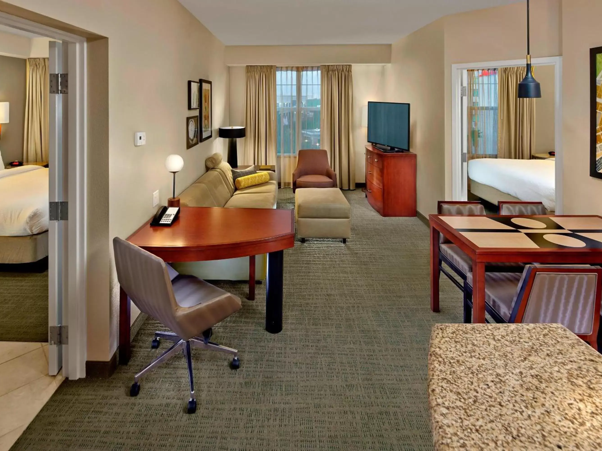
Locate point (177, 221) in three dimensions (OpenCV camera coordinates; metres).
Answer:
(-0.86, -0.03, 3.25)

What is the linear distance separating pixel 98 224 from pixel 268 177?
4564 millimetres

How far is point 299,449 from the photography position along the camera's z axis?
6.63 ft

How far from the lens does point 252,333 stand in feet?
10.4

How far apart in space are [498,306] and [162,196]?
2.61m

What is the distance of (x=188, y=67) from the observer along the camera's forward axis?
4.75 m

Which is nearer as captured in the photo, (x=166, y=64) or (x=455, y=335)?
(x=455, y=335)

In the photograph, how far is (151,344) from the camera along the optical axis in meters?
3.01

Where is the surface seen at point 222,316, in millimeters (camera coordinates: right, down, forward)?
(-412, 479, 2418)

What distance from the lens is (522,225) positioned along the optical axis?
3.00 meters

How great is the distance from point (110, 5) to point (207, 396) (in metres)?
2.19

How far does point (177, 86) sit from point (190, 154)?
3.15ft

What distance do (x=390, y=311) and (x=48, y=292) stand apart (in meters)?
2.68

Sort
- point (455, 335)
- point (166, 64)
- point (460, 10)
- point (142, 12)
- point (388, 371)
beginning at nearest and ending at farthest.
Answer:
point (455, 335) < point (388, 371) < point (142, 12) < point (166, 64) < point (460, 10)

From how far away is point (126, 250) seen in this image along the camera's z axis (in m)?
2.31

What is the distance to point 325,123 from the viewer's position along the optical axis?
877 centimetres

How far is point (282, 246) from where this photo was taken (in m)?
2.85

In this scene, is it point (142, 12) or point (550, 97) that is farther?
point (550, 97)

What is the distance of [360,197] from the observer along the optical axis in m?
8.23

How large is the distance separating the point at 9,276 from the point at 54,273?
2.11 meters

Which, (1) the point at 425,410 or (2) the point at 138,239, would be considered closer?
(1) the point at 425,410

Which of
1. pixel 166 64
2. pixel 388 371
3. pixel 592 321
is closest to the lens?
pixel 592 321

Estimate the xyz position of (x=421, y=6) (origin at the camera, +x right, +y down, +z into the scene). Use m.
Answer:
(1.23, -2.23, 4.65)
